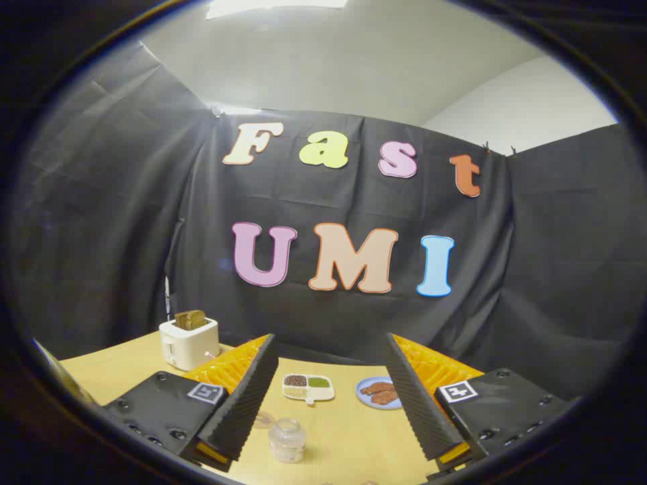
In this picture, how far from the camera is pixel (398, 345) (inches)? Approximately 4.5 in.
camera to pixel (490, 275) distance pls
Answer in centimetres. Approximately 79.1 cm.
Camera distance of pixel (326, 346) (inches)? Approximately 32.8 in.
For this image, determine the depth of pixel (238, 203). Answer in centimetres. Approximately 95.8 cm.
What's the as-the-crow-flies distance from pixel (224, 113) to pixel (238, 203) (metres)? Approximately 0.767 m.
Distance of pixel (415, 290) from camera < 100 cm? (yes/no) Yes.
